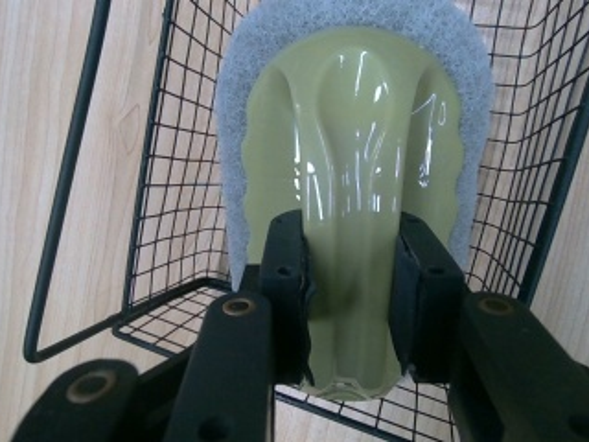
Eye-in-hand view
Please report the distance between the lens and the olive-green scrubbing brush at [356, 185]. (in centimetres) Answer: Maybe 9.0 centimetres.
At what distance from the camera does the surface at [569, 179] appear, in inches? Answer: Approximately 4.3 inches.
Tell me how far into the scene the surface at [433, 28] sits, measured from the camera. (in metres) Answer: I'd estimate 0.105 metres.
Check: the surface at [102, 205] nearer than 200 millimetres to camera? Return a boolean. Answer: false
